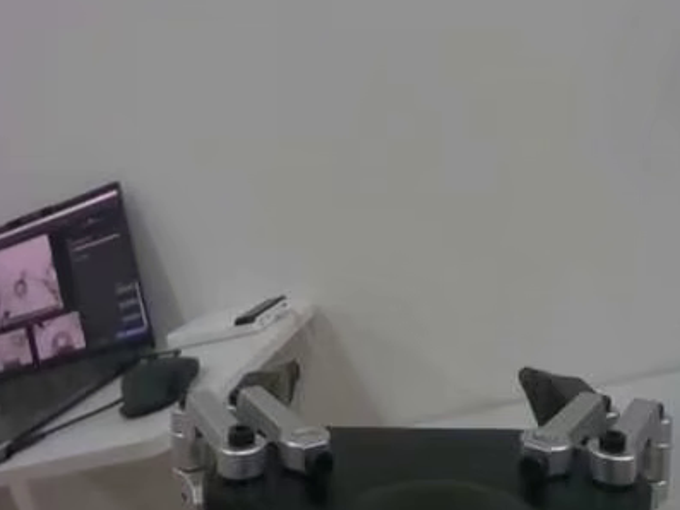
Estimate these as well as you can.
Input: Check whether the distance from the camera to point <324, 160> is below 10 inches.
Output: no
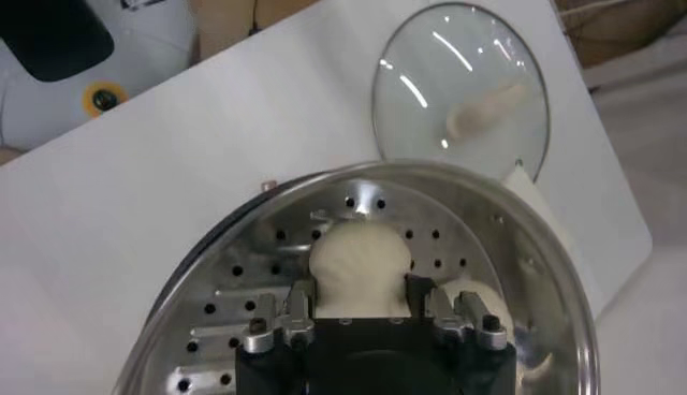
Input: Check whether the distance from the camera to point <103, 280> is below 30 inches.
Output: yes
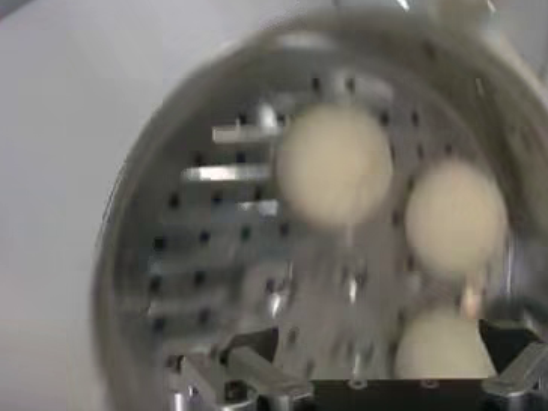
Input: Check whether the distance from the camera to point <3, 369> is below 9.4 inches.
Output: no
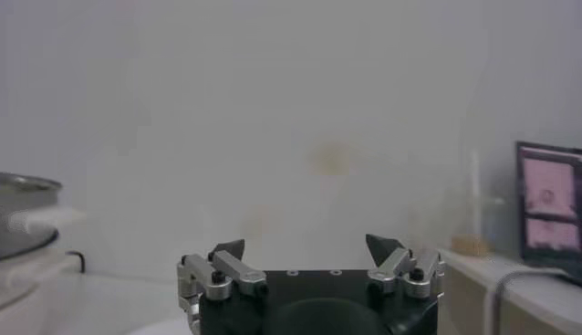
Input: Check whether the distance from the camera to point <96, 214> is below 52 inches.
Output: yes
